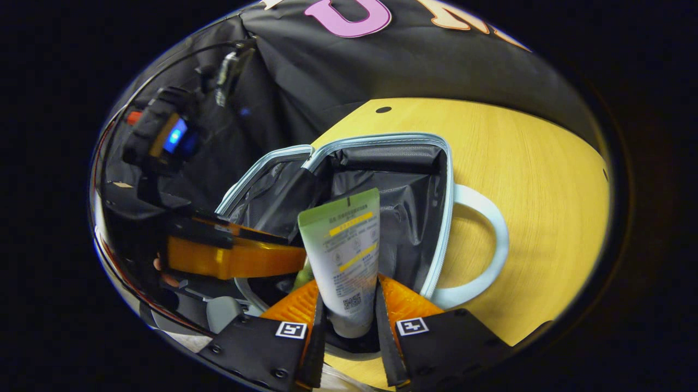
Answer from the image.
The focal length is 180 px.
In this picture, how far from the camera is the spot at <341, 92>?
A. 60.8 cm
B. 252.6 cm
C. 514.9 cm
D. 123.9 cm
A.
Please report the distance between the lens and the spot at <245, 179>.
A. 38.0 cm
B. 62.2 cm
A.
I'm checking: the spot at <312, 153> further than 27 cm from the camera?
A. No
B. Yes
B.
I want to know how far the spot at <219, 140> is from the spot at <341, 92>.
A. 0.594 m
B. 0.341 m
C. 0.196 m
A.
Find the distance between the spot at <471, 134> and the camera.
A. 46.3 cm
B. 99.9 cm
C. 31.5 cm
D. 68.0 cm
C.
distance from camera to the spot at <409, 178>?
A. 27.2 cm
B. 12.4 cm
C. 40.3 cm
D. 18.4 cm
A.
